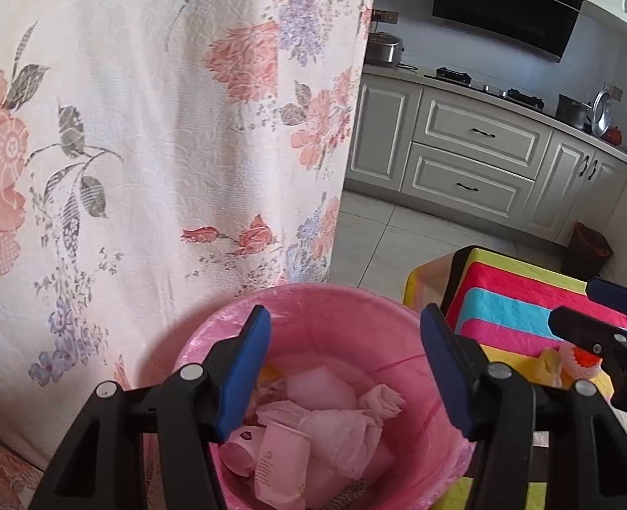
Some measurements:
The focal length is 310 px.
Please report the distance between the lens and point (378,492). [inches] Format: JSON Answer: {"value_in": 11.0}
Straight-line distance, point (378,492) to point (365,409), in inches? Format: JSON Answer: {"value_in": 4.4}
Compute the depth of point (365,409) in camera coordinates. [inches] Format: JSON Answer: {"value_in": 12.2}
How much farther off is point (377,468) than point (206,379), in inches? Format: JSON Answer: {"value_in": 8.3}
